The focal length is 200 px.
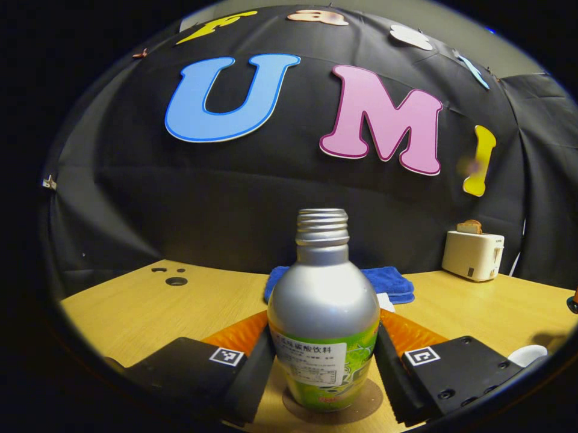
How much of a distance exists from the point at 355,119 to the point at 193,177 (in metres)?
0.405

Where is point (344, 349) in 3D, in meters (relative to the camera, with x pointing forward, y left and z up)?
(0.072, -0.024, -0.077)

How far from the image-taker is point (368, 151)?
38.8 cm

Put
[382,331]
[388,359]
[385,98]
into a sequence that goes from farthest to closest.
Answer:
[385,98] > [382,331] > [388,359]

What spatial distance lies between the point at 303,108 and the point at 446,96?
1.718 feet

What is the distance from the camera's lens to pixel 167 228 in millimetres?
426

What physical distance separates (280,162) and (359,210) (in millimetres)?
214

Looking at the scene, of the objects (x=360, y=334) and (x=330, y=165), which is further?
(x=330, y=165)

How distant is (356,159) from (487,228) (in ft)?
1.851

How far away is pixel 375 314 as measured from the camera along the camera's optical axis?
8.3 centimetres

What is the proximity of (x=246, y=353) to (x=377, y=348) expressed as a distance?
0.243 feet

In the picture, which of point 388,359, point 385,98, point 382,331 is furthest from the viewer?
point 385,98

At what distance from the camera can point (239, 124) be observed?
0.373 meters

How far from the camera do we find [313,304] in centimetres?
8.1

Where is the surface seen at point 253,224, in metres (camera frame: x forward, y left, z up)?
(0.421, 0.078, -0.020)

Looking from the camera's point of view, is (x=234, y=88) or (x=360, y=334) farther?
(x=234, y=88)

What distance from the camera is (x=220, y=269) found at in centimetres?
43.9

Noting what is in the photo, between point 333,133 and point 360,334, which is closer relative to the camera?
point 360,334

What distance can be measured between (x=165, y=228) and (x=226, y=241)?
180mm

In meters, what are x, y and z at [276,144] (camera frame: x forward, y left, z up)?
(0.389, 0.033, 0.176)

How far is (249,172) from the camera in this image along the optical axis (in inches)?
15.80

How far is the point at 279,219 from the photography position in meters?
0.419

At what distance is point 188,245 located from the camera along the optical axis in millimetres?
432
